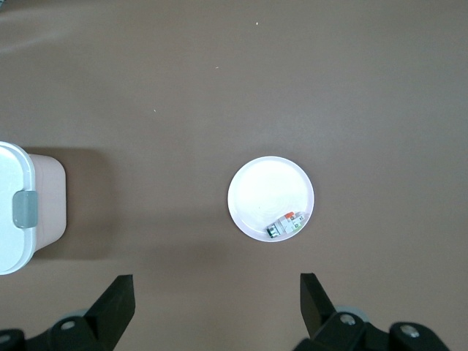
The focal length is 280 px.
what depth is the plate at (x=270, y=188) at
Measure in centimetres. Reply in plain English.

61.9 cm or so.

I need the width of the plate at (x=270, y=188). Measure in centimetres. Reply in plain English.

Looks like 18.4 cm.

